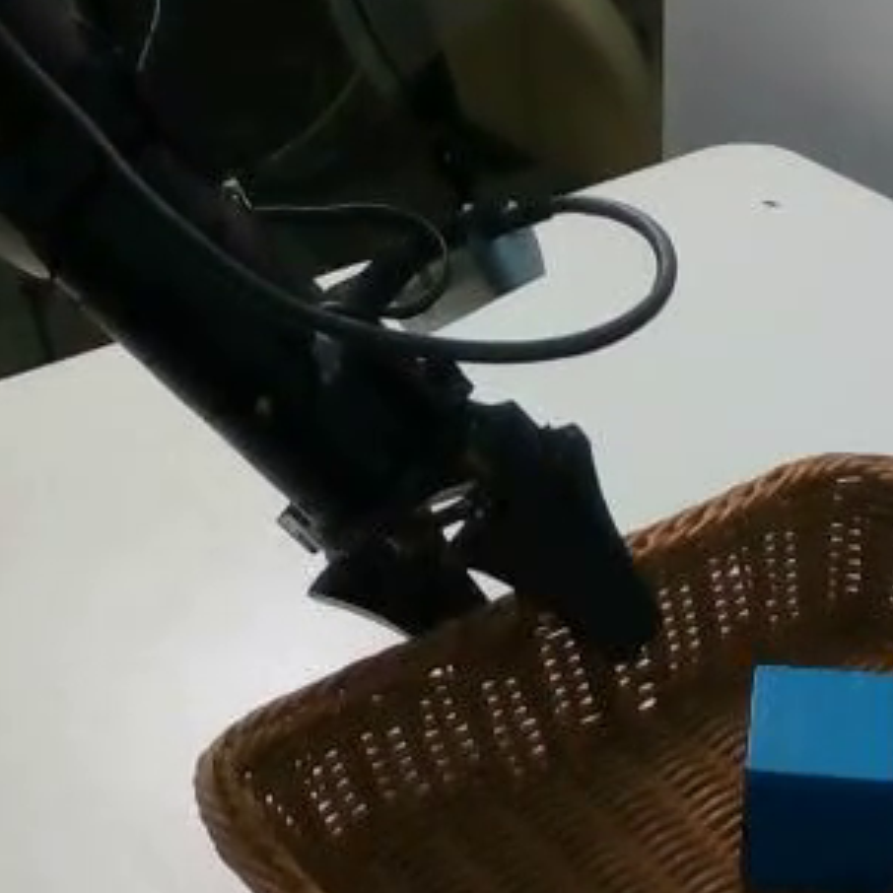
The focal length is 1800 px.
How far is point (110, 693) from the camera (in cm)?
69.1
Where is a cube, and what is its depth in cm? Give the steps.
Position in the image: (826, 770)
Endpoints: (824, 890), (831, 668)
Span in the image = √((831 - 824)² + (890 - 668)²) = 222 px
Physical span ≈ 7.1 cm
Depth = focal length × physical span / span in the image = 1800 × 7.1 / 222 = 57.6 cm
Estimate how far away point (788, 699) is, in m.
0.576
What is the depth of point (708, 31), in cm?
115.4
